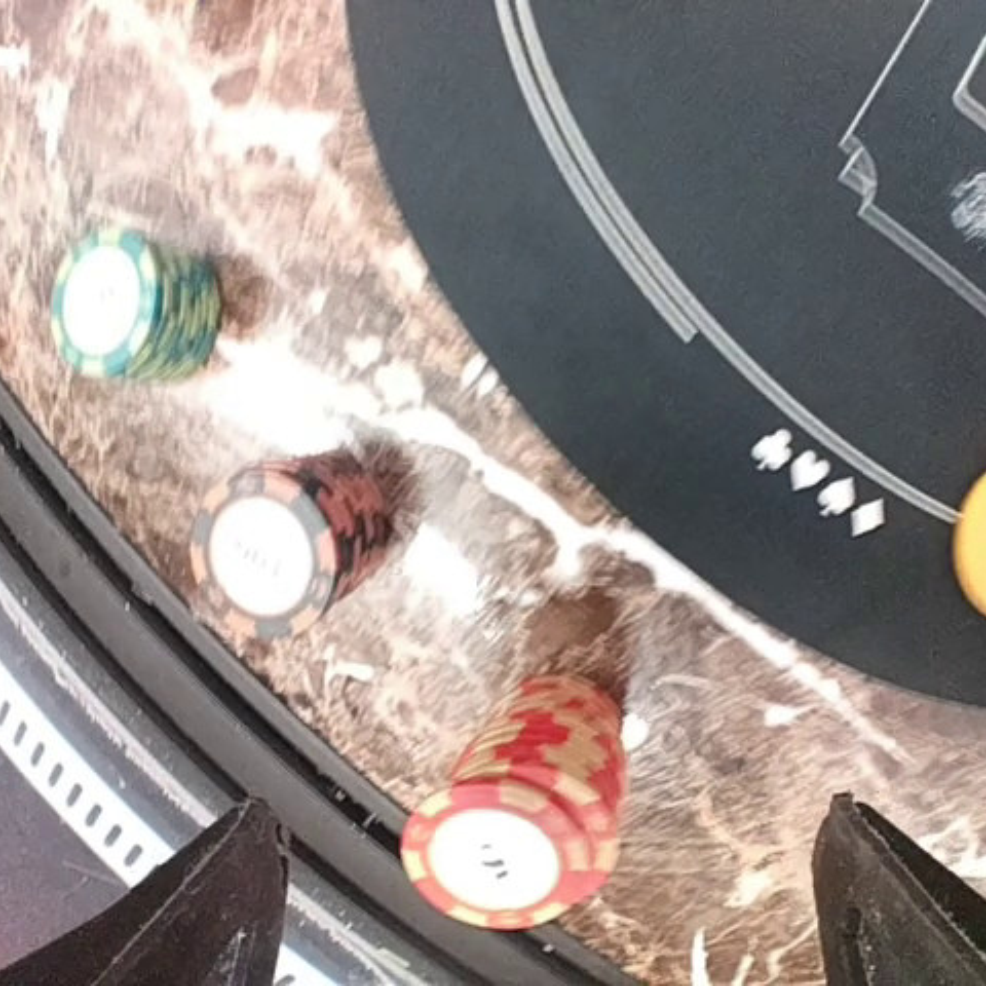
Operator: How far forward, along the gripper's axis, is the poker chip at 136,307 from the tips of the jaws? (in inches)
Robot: approximately 3.9 inches
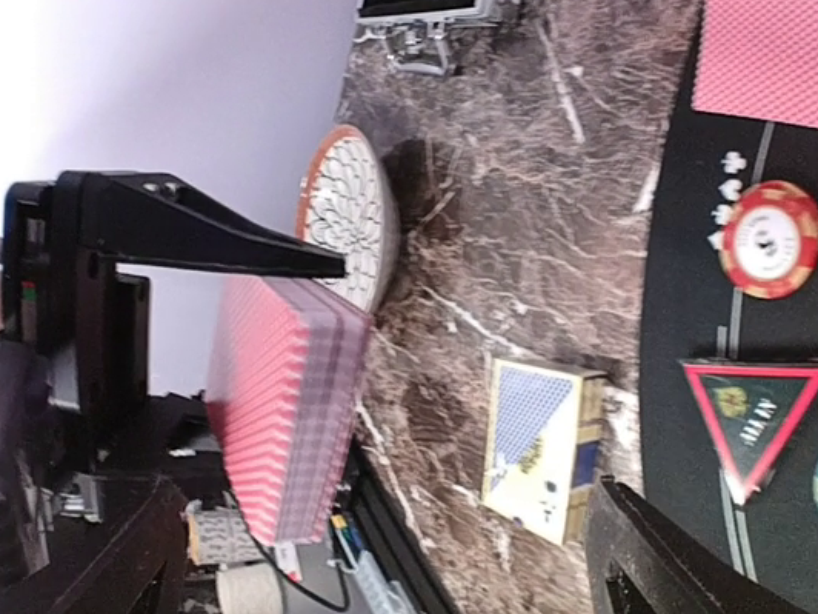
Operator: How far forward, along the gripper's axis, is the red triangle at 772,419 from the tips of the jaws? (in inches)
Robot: approximately 1.9 inches
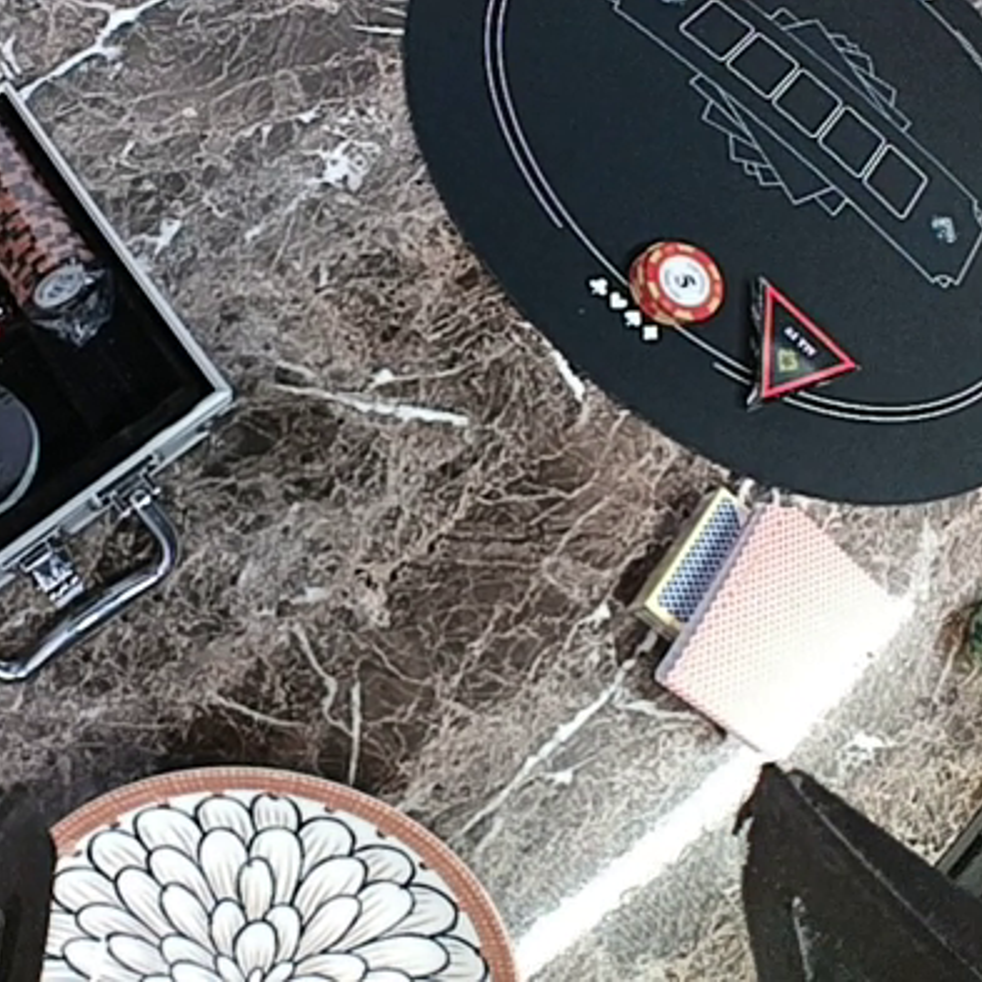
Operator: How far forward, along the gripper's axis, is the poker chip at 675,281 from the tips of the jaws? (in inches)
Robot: approximately 12.4 inches
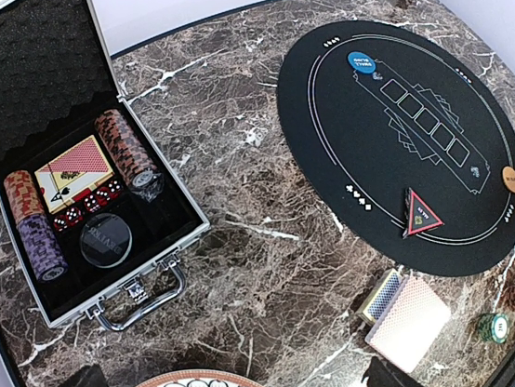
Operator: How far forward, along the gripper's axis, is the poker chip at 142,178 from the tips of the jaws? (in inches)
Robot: approximately 10.4 inches
